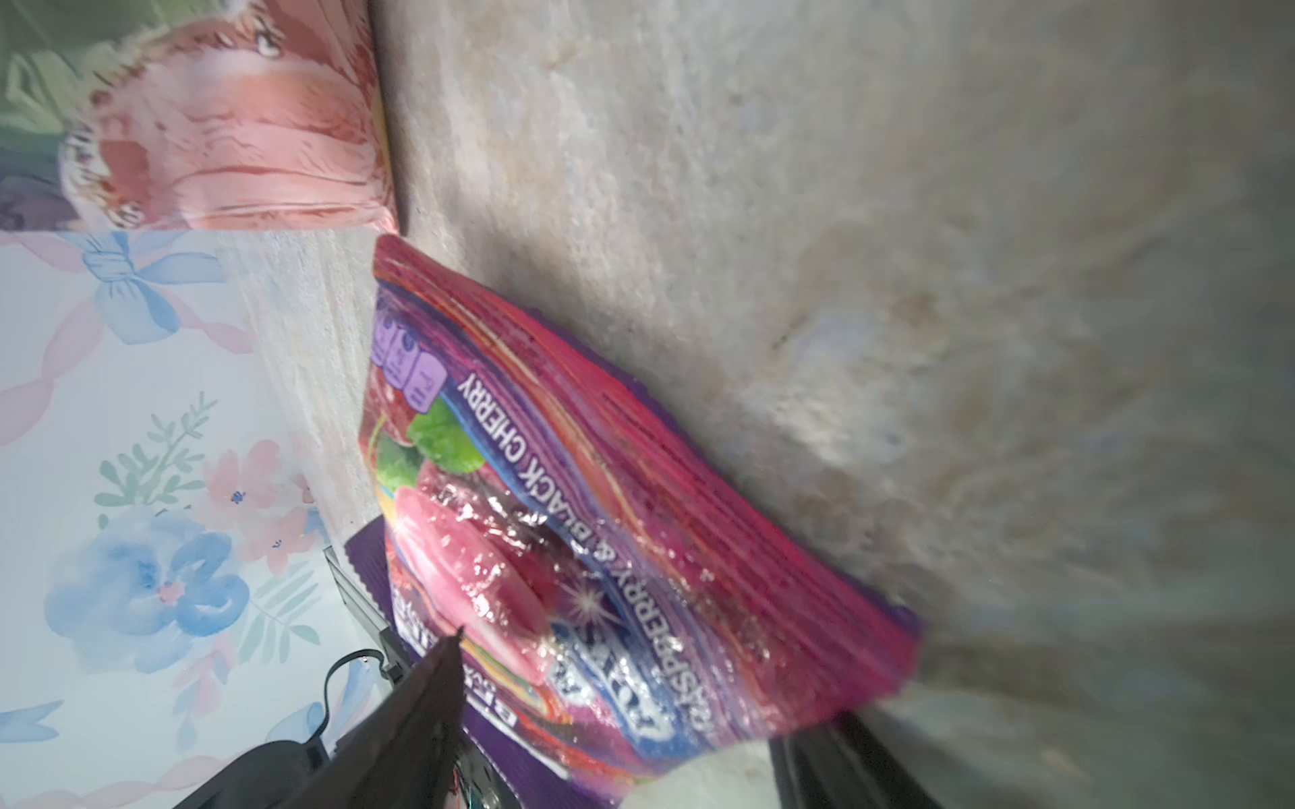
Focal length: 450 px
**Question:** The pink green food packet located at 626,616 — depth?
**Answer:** 8 cm

